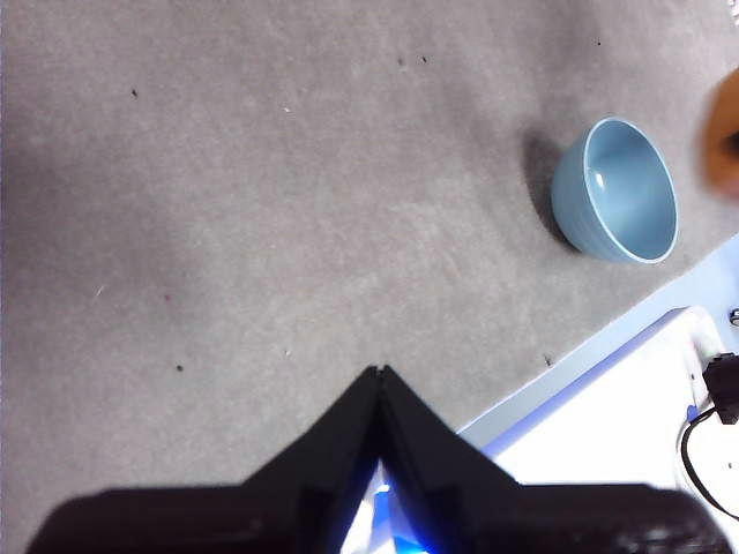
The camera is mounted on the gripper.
**Straight-line distance, the surface at (487, 226) to the surface at (646, 210)? I need it in centimetres. No need to be exact.**
about 16 centimetres

**Straight-line distance, the surface at (259, 167) to the surface at (128, 337)? I need it in centimetres. No need to be exact.**
about 12 centimetres

**Straight-line distance, the surface at (538, 137) to the surface at (222, 428)? I need it in centimetres. No need to be exact.**
about 35 centimetres

